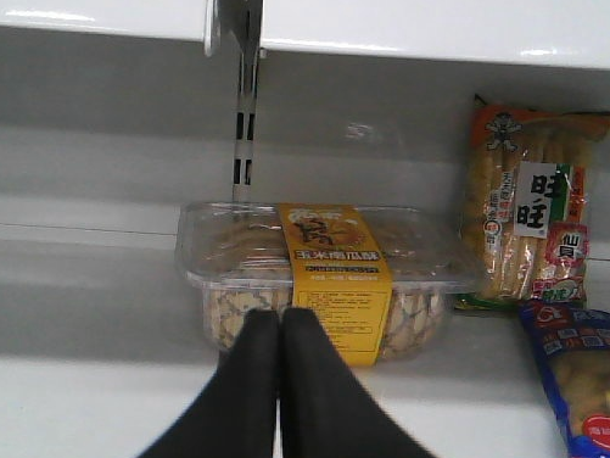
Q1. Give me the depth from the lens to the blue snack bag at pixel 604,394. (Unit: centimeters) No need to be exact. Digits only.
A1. 44

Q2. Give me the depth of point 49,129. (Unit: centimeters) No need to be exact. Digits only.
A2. 61

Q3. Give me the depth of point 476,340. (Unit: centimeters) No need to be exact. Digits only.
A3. 55

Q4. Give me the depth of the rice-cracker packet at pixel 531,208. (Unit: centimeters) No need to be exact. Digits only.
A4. 58

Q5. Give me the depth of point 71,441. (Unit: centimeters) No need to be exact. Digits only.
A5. 40

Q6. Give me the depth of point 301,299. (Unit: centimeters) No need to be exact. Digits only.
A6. 44

